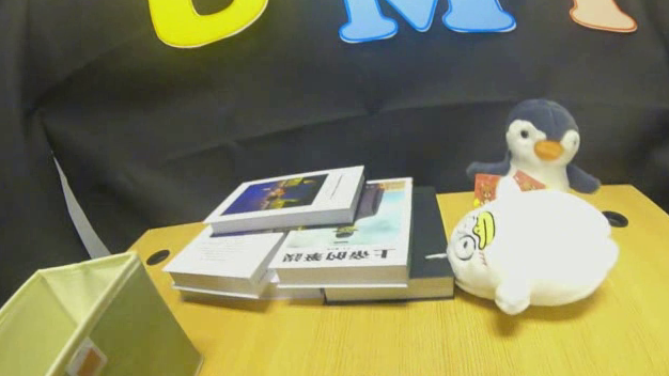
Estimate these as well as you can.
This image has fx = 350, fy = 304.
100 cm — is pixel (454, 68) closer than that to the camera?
yes
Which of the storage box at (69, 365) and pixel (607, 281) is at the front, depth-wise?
the storage box at (69, 365)
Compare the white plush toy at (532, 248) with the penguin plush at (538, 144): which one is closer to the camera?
the white plush toy
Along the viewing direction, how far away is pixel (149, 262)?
approximately 64.7 cm
